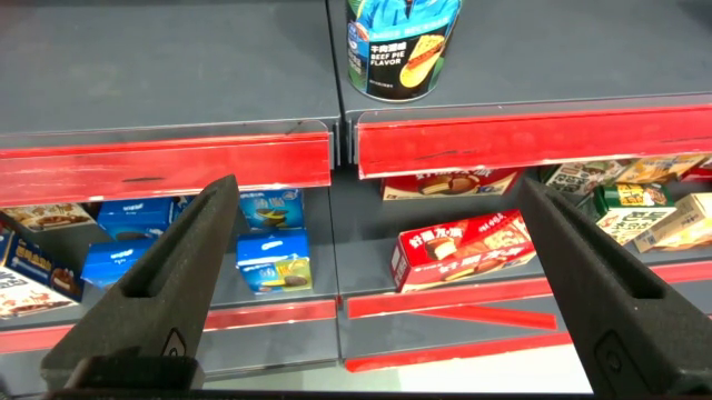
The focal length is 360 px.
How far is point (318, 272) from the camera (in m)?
0.612
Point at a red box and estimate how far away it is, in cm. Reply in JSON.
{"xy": [451, 251], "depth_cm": 52.1}
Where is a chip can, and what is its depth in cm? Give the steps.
Location: (398, 31)
Edge pixels: (347, 51), (444, 51)
Span in pixels = 444 - 347 = 97 px
Physical span ≈ 6.1 cm
Depth = focal length * physical span / span in pixels = 360 * 6.1 / 97 = 22.6 cm
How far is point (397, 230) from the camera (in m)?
0.654
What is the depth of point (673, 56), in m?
0.281
